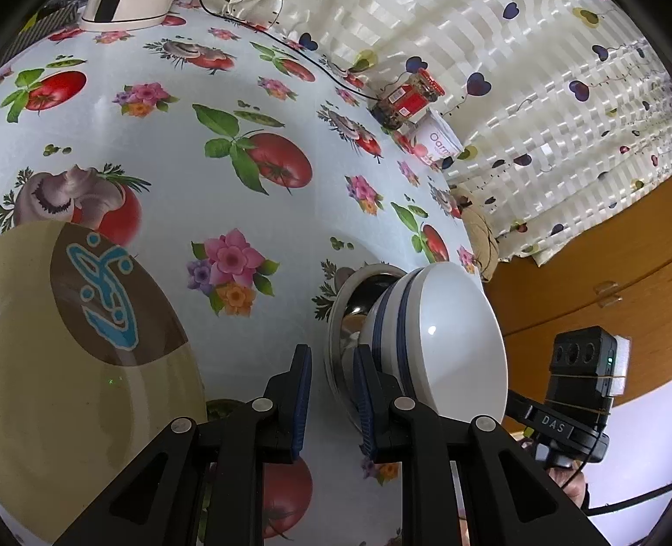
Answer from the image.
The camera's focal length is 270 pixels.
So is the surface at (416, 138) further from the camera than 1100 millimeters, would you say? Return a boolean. False
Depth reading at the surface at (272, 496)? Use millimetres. 109
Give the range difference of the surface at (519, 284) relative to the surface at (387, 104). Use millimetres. 484
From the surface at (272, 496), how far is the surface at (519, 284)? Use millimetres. 1100
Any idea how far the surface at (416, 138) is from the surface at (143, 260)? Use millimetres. 505
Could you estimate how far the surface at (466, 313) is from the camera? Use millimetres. 168
